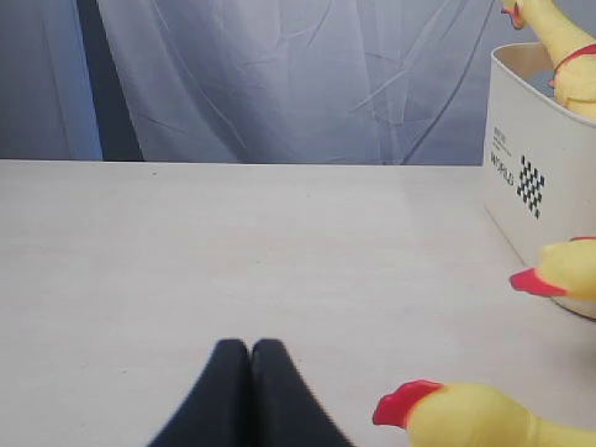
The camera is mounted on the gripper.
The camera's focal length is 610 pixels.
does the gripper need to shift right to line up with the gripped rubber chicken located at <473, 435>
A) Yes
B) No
A)

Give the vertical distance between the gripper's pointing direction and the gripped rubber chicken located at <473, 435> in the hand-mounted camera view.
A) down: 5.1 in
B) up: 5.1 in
A)

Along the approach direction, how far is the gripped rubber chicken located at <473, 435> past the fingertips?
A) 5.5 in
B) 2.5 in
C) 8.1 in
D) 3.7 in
A)

